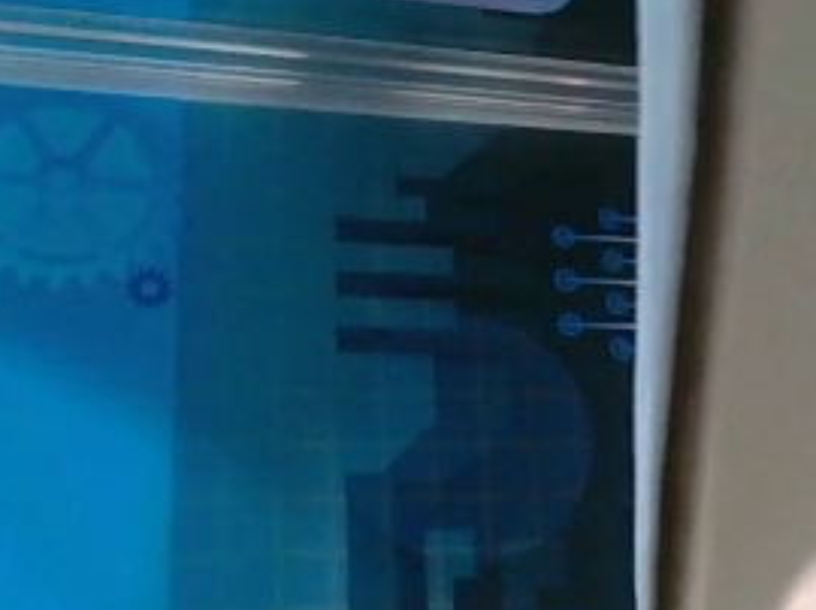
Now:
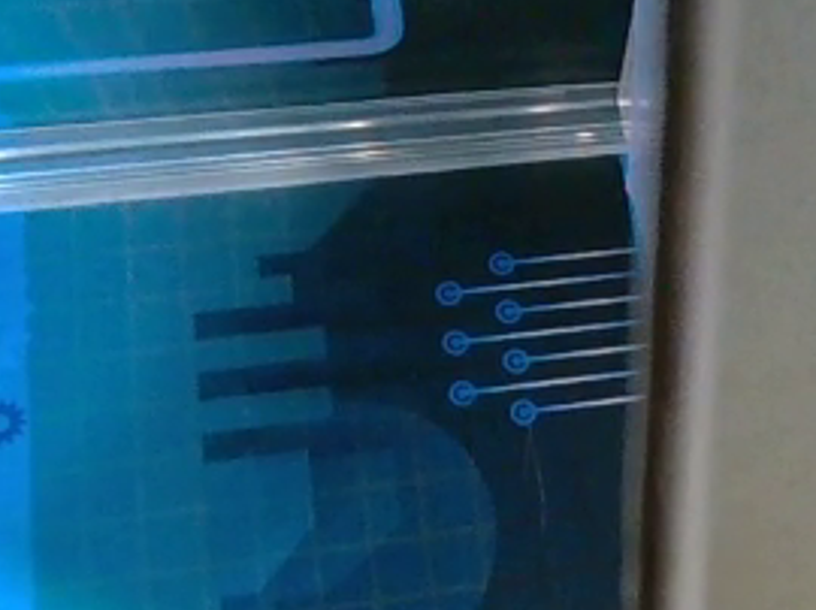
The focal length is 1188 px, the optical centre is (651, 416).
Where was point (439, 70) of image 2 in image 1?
[584, 40]
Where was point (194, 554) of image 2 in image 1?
[324, 432]
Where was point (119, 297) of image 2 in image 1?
[267, 192]
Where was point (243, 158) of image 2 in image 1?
[391, 87]
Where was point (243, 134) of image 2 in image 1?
[396, 65]
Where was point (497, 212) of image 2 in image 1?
[606, 174]
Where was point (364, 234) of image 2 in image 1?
[491, 173]
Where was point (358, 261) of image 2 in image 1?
[484, 195]
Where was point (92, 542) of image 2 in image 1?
[229, 408]
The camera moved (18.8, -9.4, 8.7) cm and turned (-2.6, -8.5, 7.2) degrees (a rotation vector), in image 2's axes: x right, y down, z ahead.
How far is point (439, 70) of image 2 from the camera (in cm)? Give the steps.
In image 1: (584, 40)
Lens distortion: small
Without the rotation = (584, 40) rotated by (2.6, 8.5, -7.2) degrees = (710, -20)
Parallax in x = 710 - 439 = 271 px
Pixels from centre = 710 - 651 = 59 px
Depth = (focal length * move right - pixels from centre * move ahead) / parallax = (1188 * 18.8 - 59 * 8.7) / 271 = (22334.4 - 513.3) / 271 = 21821.1 / 271 = 80.5 cm
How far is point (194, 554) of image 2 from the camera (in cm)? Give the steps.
In image 1: (324, 432)
Lens distortion: small
Without the rotation = (324, 432) rotated by (2.6, 8.5, -7.2) degrees = (508, 407)
Parallax in x = 508 - 194 = 314 px
Pixels from centre = 508 - 651 = -143 px
Depth = (focal length * move right - pixels from centre * move ahead) / parallax = (1188 * 18.8 - (-143) * 8.7) / 314 = (22334.4 - (-1244.1)) / 314 = 23578.5 / 314 = 75.1 cm
